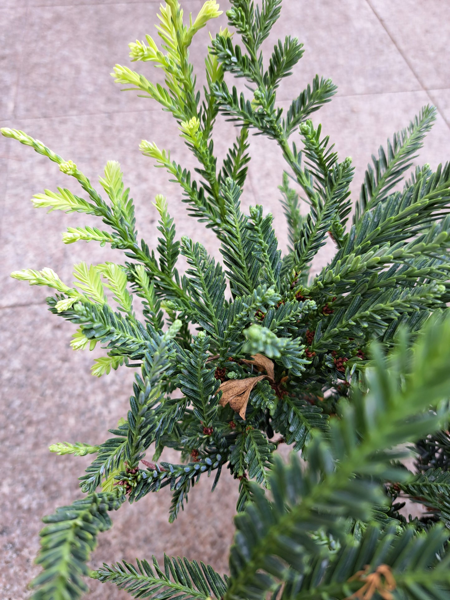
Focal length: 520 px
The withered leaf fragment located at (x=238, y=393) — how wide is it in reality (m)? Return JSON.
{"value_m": 0.017}
